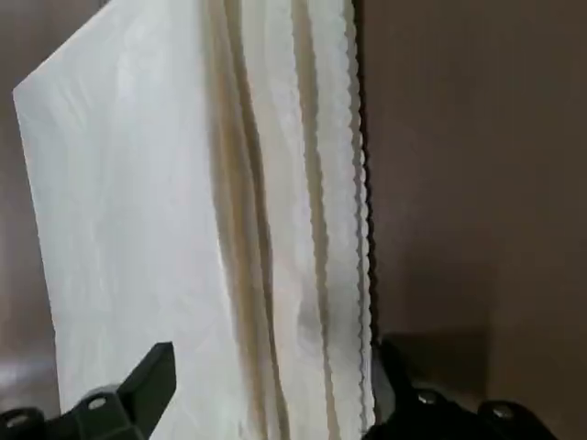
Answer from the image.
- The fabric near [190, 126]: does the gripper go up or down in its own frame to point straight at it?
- up
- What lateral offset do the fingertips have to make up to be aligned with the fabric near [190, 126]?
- 49mm to the left
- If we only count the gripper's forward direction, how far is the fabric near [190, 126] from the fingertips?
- 50mm
